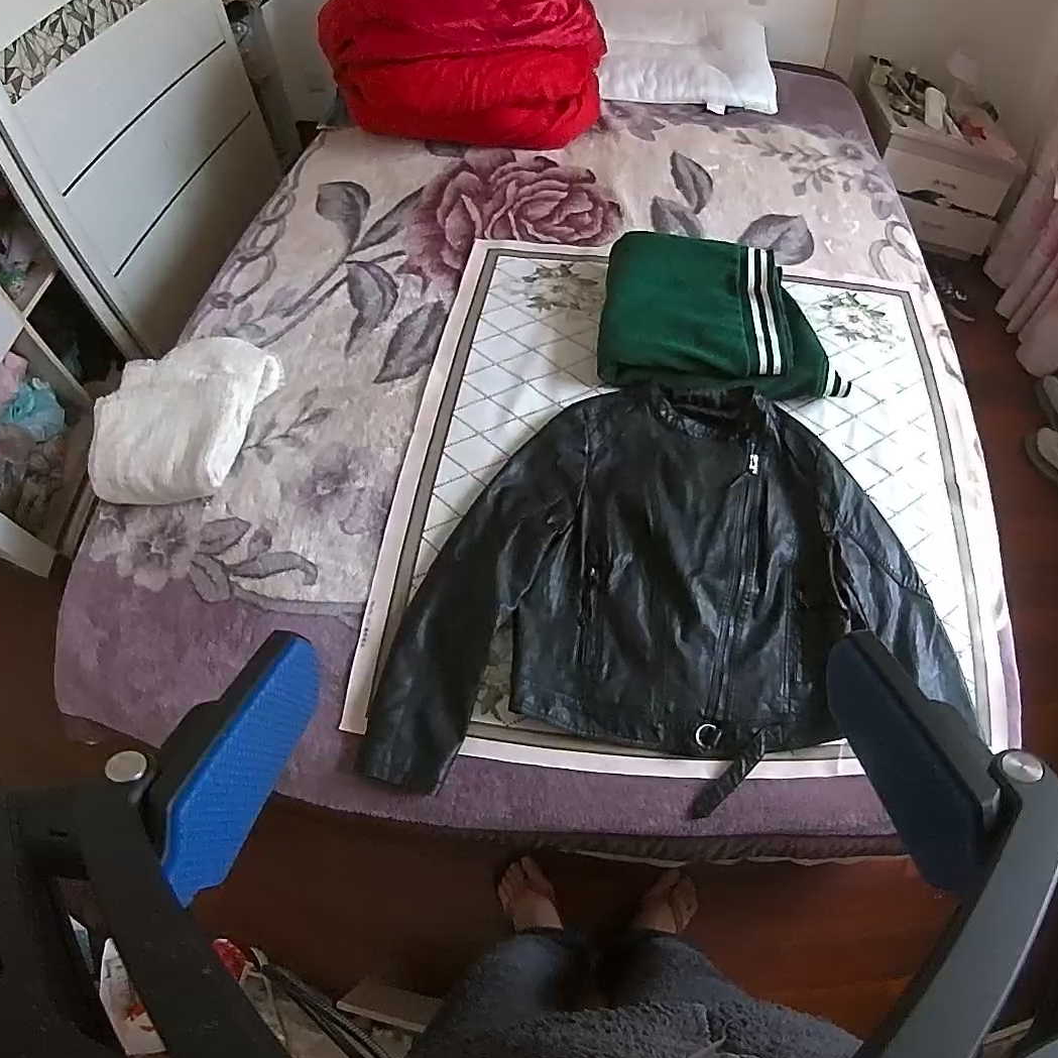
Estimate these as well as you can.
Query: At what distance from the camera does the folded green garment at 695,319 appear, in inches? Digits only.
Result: 35.5
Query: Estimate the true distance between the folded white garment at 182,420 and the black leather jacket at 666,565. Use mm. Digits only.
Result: 752
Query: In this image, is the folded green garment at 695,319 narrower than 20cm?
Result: No
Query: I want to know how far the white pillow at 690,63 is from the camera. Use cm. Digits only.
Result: 137.8
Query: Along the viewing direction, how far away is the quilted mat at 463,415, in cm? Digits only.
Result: 90.9
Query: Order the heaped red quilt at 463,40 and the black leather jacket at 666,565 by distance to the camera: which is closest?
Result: black leather jacket
